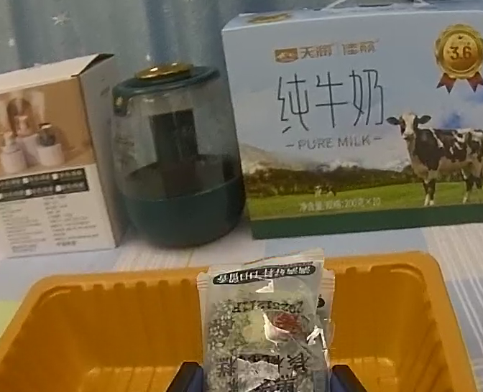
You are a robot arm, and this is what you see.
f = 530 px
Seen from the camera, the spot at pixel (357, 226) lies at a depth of 50 centimetres.
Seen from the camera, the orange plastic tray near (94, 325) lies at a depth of 36 centimetres.
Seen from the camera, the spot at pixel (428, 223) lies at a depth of 49 centimetres.
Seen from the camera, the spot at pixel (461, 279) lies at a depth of 41 centimetres.
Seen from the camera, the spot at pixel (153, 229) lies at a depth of 51 centimetres.
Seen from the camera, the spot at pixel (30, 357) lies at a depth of 32 centimetres.
